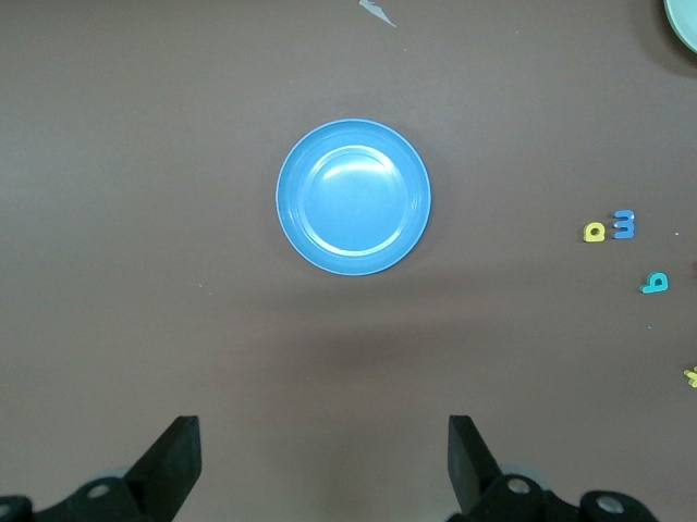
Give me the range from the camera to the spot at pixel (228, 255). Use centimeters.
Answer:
Maybe 58.5 cm.
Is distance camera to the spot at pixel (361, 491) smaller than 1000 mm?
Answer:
yes
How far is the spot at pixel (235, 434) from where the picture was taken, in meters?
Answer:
It's 0.631 m away.
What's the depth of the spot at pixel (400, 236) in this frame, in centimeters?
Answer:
About 55.1 cm from the camera.
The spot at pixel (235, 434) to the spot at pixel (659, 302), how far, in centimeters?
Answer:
62.3 cm
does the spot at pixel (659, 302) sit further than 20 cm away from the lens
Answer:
yes
